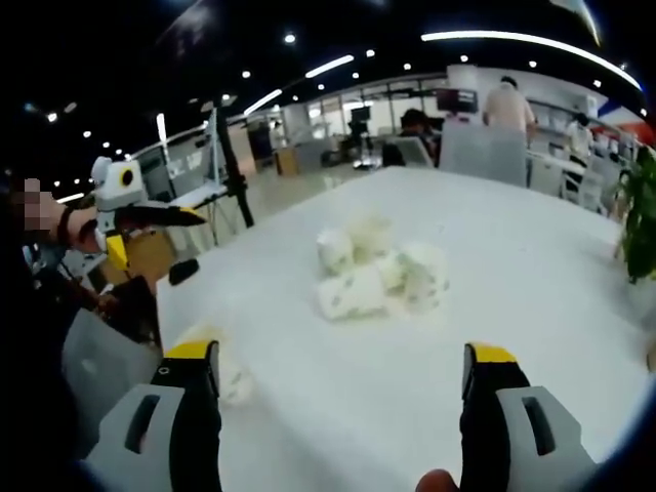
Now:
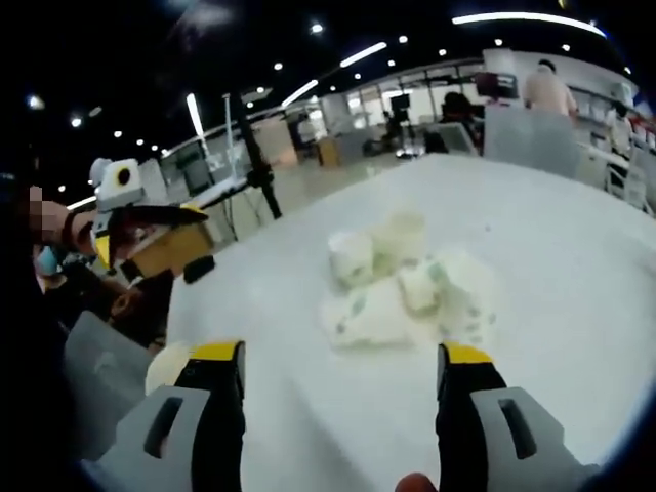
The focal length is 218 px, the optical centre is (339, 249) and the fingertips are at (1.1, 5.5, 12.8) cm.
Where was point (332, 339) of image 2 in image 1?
[328, 311]
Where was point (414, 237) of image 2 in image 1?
[382, 234]
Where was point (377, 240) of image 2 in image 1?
[354, 236]
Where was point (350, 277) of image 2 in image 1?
[336, 265]
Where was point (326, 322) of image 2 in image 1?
[323, 297]
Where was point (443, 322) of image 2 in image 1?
[409, 293]
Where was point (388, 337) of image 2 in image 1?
[371, 307]
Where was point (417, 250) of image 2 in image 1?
[385, 244]
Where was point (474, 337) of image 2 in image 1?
[434, 302]
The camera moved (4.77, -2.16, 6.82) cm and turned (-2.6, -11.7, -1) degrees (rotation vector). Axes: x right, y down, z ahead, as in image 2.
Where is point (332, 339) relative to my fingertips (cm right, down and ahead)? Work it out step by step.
In image 1: (328, 311)
Lens distortion: small
Without the rotation = (328, 311) rotated by (2.6, 11.7, 1) degrees = (372, 301)
Parallax in x = 372 − 332 = 40 px
Pixels from centre = 372 − 339 = 33 px
Depth = (focal length × move right − pixels from centre × move ahead) / parallax = (218 × 4.77 − 33 × 6.82) / 40 = (1039.86 − 225.06) / 40 = 814.8 / 40 = 20.4 cm
Right of the camera ≈ -0.7 cm
Down from the camera ≈ 9.0 cm
Offset = (right, down, depth) − fingertips = (-0.7, 9.0, 20.4) − (1.1, 5.5, 12.8) = (-1.8, 3.5, 7.6) cm
Between the fingers? no
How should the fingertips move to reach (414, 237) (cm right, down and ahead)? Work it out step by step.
In image 1: (382, 234)
Lens distortion: too large to triangulate
Depth by eye ≈ 23.3 cm
Right of the camera ≈ 8.4 cm
Down from the camera ≈ -1.4 cm
Offset = (right, down, depth) − fingertips = (8.4, -1.4, 23.3) − (1.1, 5.5, 12.8) = (7.3, -6.9, 10.5) cm
Between the fingers? no
